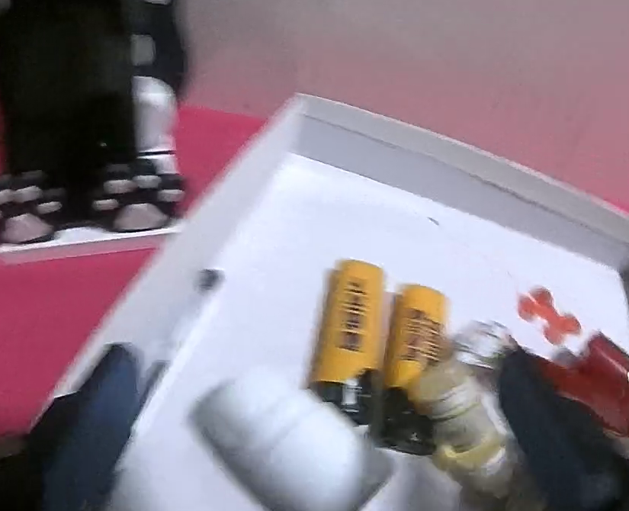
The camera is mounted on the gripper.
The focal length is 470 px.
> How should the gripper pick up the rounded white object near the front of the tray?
Close the fingers gently across its narrower sides, so it doesn't roll or slip away.
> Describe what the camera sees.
A white tray with raised edges sits on a pink-red surface and holds a group of small items, including two yellow cylinders with black ends, a rounded white object and some red and orange pieces. Dark gripper fingers reach in from the lower left and right. A black and white object with paw-like feet stands outside the tray at the upper left.
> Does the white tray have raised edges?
Yes, the tray has a raised white rim around its sides.
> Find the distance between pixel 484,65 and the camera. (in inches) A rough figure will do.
approximately 11 inches
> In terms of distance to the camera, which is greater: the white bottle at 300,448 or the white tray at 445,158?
the white tray
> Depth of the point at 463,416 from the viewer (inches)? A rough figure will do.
approximately 7 inches
